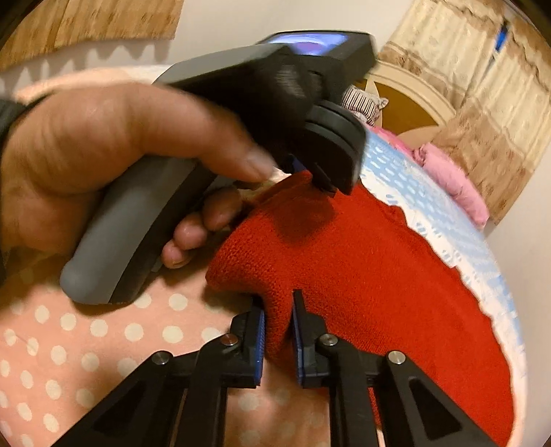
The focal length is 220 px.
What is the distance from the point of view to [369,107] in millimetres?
1240

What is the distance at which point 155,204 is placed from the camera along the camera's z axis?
0.289 feet

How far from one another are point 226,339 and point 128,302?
6.1 centimetres

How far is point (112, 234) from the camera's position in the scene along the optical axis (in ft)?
0.26

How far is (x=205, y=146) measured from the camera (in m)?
0.08

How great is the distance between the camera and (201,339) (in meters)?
0.10

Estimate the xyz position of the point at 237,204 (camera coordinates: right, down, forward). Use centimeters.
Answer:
(-2.0, -1.0, 11.8)

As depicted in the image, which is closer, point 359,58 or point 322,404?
point 322,404

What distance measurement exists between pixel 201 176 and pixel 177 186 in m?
0.01

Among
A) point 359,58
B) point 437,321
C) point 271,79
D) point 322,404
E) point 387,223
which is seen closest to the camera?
point 271,79

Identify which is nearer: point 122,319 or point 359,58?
point 122,319

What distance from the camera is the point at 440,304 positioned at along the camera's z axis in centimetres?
17.8

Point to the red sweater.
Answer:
(364, 264)

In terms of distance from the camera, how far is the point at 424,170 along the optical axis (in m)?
0.95

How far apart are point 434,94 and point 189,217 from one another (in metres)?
1.77

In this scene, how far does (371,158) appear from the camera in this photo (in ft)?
1.68

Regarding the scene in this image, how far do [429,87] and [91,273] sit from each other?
1834mm

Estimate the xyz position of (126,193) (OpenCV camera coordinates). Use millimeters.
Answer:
(-62, -14, 79)
